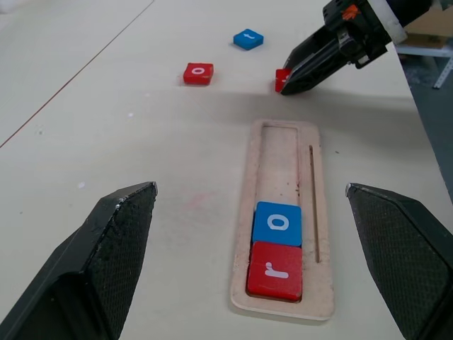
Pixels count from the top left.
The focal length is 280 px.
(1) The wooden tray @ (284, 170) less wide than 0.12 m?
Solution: yes
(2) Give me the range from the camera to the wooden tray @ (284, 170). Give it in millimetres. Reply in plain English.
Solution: From the viewpoint of this photo, the wooden tray @ (284, 170) is 227 mm away.
